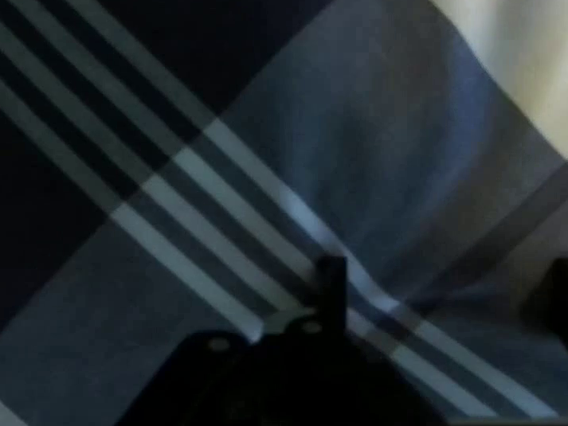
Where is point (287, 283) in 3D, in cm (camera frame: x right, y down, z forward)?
(0.1, 1.9, 15.3)

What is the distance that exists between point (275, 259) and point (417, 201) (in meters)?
0.040

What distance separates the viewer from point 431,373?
151 mm

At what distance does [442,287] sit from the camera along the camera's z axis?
0.151 meters

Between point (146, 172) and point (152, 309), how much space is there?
3.5cm

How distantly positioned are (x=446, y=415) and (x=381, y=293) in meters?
0.036

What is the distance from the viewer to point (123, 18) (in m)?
0.151

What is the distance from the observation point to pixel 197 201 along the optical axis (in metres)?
0.153

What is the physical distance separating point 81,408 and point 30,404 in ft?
0.041

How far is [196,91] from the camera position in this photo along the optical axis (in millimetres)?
151

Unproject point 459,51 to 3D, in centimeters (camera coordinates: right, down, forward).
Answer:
(4.5, -4.2, 14.7)

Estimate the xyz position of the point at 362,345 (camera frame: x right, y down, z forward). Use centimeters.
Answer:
(2.1, 3.5, 15.2)

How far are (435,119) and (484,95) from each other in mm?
15

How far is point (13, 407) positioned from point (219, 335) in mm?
71

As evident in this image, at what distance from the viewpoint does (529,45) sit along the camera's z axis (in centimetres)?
14.7

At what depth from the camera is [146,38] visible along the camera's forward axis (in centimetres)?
15.1

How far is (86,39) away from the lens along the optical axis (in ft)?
0.498

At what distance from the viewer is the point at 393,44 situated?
0.484 feet
